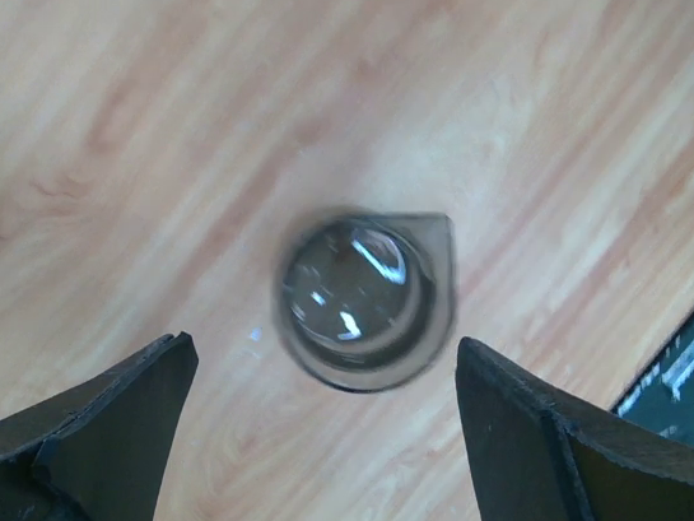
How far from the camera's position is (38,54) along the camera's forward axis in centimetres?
32.7

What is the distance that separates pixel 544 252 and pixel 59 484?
326 millimetres

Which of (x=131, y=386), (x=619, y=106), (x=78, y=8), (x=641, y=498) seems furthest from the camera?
(x=619, y=106)

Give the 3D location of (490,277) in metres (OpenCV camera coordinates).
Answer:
(0.090, 0.011, 0.352)

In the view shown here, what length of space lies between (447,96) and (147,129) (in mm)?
185

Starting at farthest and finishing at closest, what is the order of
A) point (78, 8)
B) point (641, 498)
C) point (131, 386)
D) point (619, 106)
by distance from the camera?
point (619, 106) > point (78, 8) > point (131, 386) > point (641, 498)

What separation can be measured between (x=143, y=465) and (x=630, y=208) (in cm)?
33.9

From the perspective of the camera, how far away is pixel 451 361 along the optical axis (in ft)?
1.157

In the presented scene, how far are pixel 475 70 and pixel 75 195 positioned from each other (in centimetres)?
25.7

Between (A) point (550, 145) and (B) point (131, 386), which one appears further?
(A) point (550, 145)

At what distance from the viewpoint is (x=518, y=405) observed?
0.333 feet

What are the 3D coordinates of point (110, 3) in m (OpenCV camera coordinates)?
(-0.143, -0.154, 0.328)

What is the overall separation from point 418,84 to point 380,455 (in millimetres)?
235

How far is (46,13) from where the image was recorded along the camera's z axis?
0.326 metres

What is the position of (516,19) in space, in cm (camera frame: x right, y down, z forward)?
(10.3, -14.7, 34.6)

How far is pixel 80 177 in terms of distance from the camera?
1.088ft

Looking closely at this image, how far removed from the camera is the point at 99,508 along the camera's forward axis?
0.089 m

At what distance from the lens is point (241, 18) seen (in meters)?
0.334

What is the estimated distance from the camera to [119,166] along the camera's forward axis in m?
0.333

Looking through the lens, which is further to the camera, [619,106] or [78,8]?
[619,106]

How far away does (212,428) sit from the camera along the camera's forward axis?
0.344 metres

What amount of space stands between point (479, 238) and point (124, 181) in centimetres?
22.3

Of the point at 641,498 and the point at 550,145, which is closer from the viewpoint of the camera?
the point at 641,498
